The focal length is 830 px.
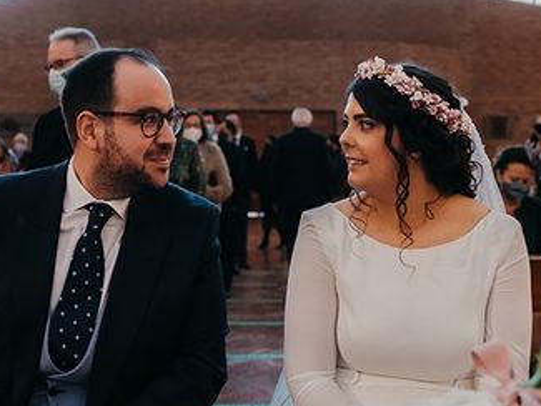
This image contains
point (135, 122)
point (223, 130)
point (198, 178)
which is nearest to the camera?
point (135, 122)

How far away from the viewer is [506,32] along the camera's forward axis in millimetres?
15679

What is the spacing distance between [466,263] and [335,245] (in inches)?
13.9

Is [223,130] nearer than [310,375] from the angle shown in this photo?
No

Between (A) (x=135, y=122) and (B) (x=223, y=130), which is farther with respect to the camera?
(B) (x=223, y=130)

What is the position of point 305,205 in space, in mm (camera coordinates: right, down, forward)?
(347, 22, 8211)

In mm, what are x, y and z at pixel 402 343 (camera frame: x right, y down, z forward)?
(342, 364, 2178)

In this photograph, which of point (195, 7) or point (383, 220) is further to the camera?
point (195, 7)

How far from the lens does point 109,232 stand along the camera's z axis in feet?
7.07

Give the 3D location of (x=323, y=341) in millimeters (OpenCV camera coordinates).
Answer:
(141, 364, 2211)

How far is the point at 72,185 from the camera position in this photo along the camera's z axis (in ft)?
7.16

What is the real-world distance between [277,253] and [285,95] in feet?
17.0

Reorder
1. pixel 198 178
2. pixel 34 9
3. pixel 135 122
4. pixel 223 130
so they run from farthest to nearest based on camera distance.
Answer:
pixel 34 9
pixel 223 130
pixel 198 178
pixel 135 122

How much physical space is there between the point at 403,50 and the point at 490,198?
13.2m

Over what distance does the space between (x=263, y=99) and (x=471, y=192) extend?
13702 millimetres

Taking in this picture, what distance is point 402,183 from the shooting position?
231 cm

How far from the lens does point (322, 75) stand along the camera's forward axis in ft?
52.4

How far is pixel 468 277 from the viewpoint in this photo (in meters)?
2.19

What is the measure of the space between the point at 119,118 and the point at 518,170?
2.95 meters

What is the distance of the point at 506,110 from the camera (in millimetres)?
15627

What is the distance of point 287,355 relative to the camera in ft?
7.22

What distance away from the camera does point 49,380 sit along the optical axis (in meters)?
2.07

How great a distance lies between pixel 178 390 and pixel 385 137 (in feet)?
2.80
